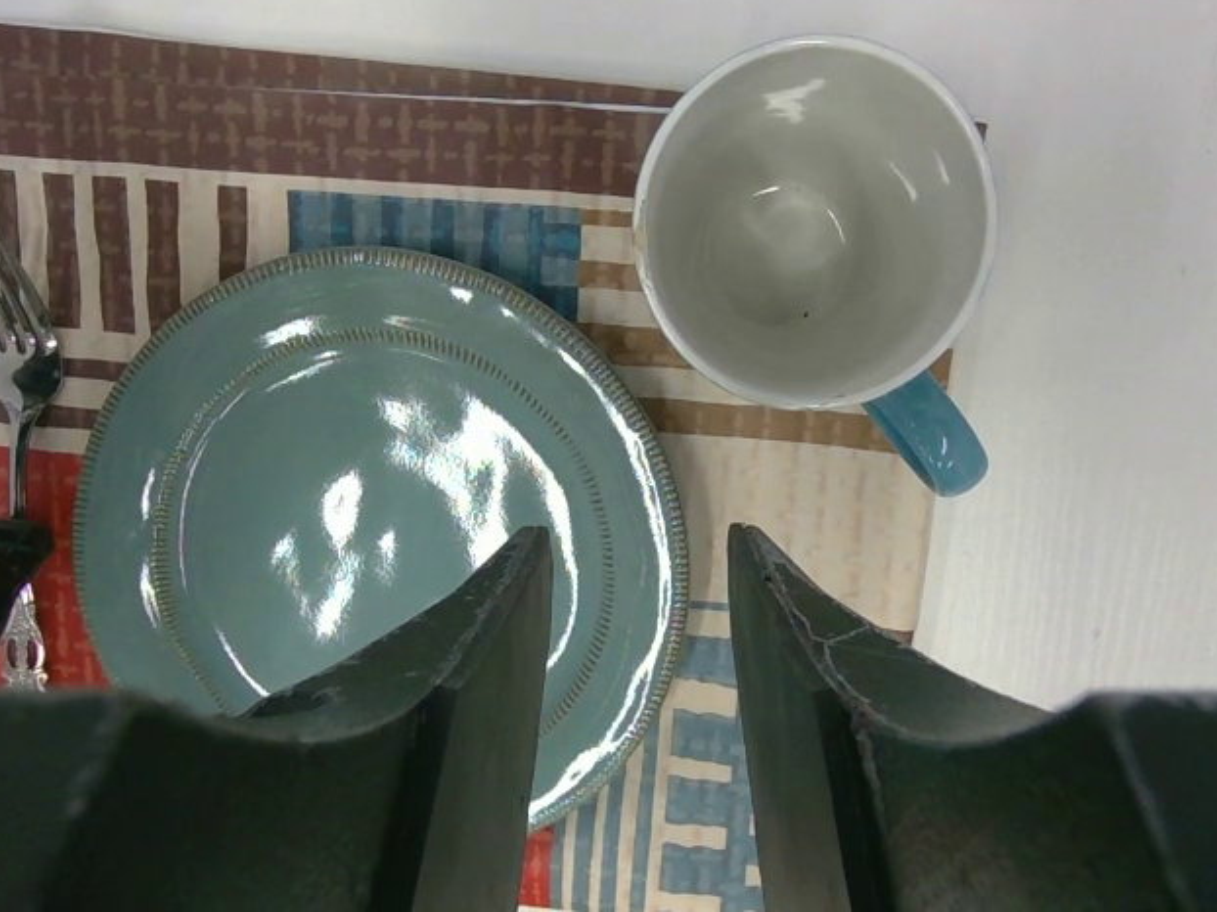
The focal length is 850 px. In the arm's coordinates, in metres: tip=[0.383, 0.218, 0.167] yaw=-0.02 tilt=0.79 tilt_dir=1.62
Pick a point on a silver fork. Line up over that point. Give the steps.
Silver fork: at (6, 306)
Spot straight below the gripper: (668, 454)
Error right in the image: about -0.246 m
Error up in the image: about 0.051 m
Image right, in the arm's axes = (cos(yaw), sin(yaw)) = (cos(-0.02), sin(-0.02)) = (1.000, -0.020)
Image up, in the arm's axes = (-sin(yaw), cos(yaw)) = (0.020, 1.000)
Move = error right * image right + error up * image up = -0.246 * (1.000, -0.020) + 0.051 * (0.020, 1.000) = (-0.245, 0.056) m
Goal = tip + move = (0.383, 0.218) + (-0.245, 0.056) = (0.138, 0.274) m
Distance to move = sqrt((-0.245)^2 + 0.056^2) = 0.251 m
Lined up before the move (within 0.02 m)? 0.251 >= 0.02, so no
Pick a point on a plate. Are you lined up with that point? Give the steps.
Plate: at (364, 413)
Spot straight below the gripper: (668, 454)
Error right in the image: about -0.107 m
Error up in the image: about 0.013 m
Image right, in the arm's axes = (cos(yaw), sin(yaw)) = (cos(-0.02), sin(-0.02)) = (1.000, -0.020)
Image up, in the arm's axes = (-sin(yaw), cos(yaw)) = (0.020, 1.000)
Move = error right * image right + error up * image up = -0.107 * (1.000, -0.020) + 0.013 * (0.020, 1.000) = (-0.107, 0.015) m
Goal = tip + move = (0.383, 0.218) + (-0.107, 0.015) = (0.276, 0.233) m
Distance to move = sqrt((-0.107)^2 + 0.015^2) = 0.108 m
Lined up (within 0.02 m)? 0.108 >= 0.02, so no
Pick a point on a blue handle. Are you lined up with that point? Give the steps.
Blue handle: at (916, 413)
Spot straight below the gripper: (668, 454)
Error right in the image: about 0.065 m
Error up in the image: about 0.018 m
Image right, in the arm's axes = (cos(yaw), sin(yaw)) = (cos(-0.02), sin(-0.02)) = (1.000, -0.020)
Image up, in the arm's axes = (-sin(yaw), cos(yaw)) = (0.020, 1.000)
Move = error right * image right + error up * image up = 0.065 * (1.000, -0.020) + 0.018 * (0.020, 1.000) = (0.065, 0.017) m
Goal = tip + move = (0.383, 0.218) + (0.065, 0.017) = (0.448, 0.235) m
Distance to move = sqrt(0.065^2 + 0.017^2) = 0.067 m
Lined up (within 0.02 m)? 0.067 >= 0.02, so no
